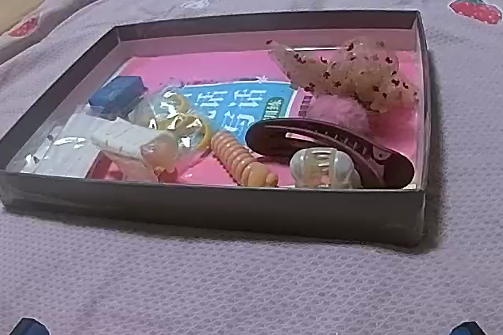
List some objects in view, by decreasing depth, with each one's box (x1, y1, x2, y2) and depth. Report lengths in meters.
1. small blue box: [88, 75, 147, 120]; 0.385 m
2. dark brown hair clip: [245, 118, 414, 189]; 0.262 m

